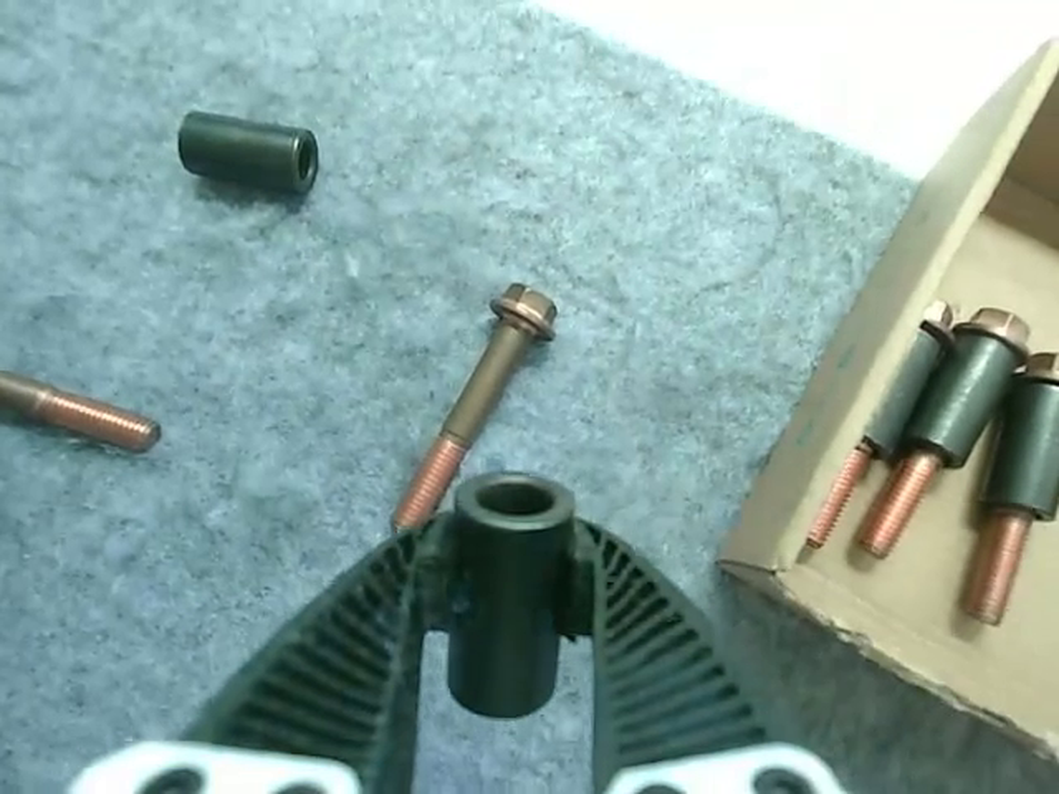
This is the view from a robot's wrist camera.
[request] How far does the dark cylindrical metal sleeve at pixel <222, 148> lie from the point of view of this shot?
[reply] Approx. 21.0 cm.
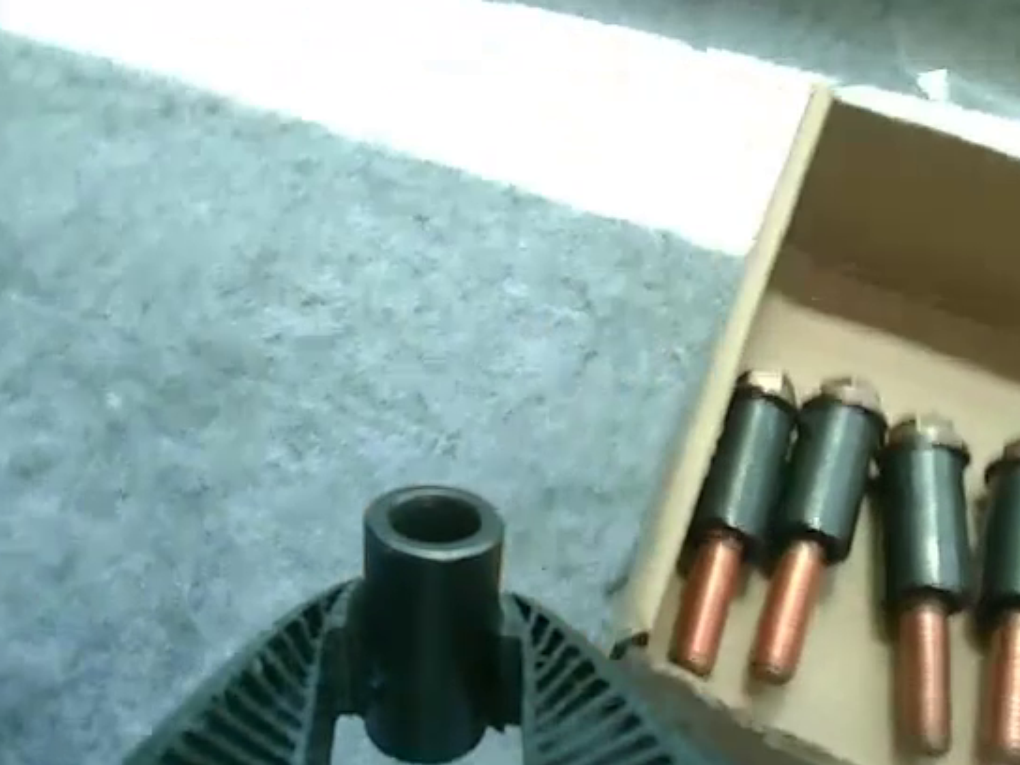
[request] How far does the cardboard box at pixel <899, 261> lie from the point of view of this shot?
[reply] Approx. 23.8 cm.
